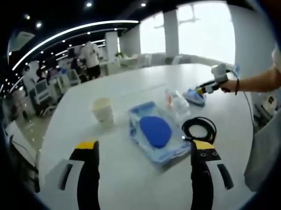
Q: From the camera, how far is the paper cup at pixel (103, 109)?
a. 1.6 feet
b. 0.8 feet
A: b.
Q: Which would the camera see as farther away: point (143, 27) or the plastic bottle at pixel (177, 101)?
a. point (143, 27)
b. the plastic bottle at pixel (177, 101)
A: a.
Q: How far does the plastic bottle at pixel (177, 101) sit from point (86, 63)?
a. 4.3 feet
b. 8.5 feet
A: b.
